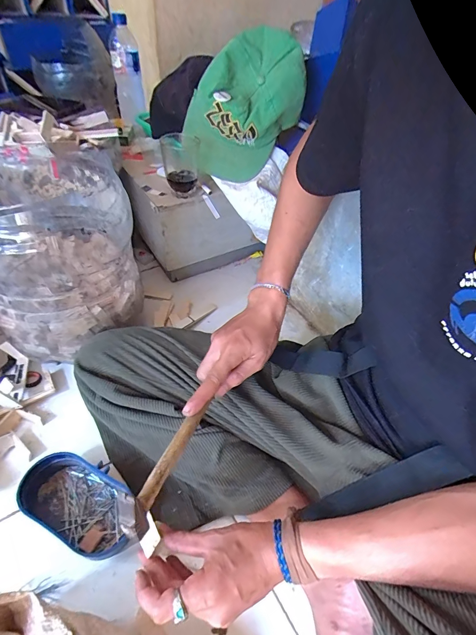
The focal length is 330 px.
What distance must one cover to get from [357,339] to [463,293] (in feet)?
0.711

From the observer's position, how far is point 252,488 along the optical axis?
1.418 feet

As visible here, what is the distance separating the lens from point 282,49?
583mm

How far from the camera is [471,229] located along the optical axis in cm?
21.4

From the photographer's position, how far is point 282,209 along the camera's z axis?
1.512 feet

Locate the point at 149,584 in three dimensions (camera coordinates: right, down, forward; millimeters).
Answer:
(-82, 246, 309)

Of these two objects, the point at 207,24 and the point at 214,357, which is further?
the point at 207,24

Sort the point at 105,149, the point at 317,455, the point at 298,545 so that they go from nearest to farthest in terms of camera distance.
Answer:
1. the point at 298,545
2. the point at 317,455
3. the point at 105,149

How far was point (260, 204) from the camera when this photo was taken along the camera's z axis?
0.656m

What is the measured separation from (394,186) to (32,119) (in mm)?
651

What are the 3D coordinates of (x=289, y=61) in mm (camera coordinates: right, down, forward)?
(89, -444, 579)

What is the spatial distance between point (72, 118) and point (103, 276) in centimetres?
32.6

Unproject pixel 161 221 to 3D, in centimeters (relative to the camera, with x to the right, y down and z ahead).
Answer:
(-14.4, -18.0, 62.8)

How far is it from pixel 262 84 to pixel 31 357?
626 millimetres

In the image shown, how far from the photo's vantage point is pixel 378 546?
0.935 feet

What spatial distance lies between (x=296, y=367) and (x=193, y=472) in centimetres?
19.4

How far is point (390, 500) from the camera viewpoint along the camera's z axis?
328mm

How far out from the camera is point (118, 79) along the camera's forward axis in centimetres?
80.6

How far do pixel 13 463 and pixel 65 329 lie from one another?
0.661 ft

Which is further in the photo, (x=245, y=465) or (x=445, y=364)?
(x=245, y=465)

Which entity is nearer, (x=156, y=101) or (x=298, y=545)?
(x=298, y=545)

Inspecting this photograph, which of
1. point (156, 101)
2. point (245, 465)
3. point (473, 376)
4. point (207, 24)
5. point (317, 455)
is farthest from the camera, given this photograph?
point (207, 24)

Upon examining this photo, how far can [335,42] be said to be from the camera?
877 mm
